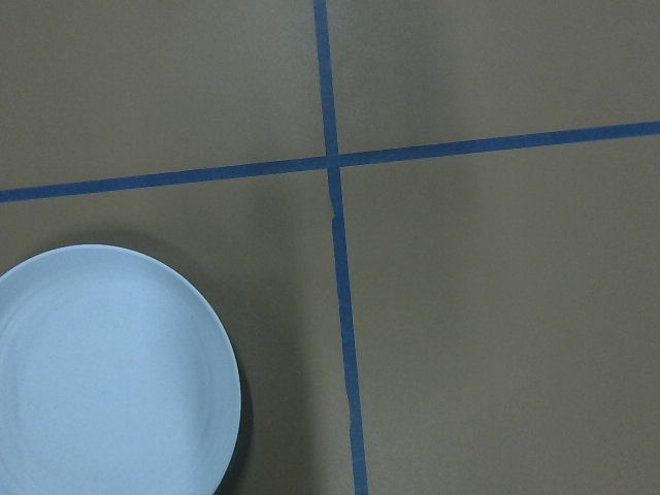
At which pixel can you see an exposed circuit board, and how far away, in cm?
This image doesn't seem to have an exposed circuit board in it.
Where in the image can you see the blue plate?
(104, 372)
Compute the depth of point (322, 146) in camera coordinates.
37.8 cm
